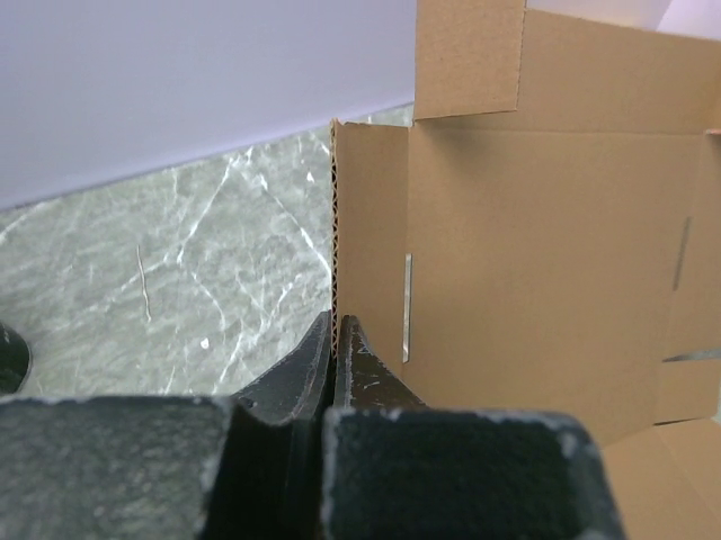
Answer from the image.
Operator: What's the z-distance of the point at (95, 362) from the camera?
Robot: 42.1 cm.
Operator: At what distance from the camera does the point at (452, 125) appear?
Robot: 21.3 cm.
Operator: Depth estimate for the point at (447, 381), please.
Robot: 25.5 cm.
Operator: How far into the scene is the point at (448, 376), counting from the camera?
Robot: 25.5 cm.
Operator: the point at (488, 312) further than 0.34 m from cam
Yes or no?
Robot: No.
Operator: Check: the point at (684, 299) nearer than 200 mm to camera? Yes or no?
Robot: No.
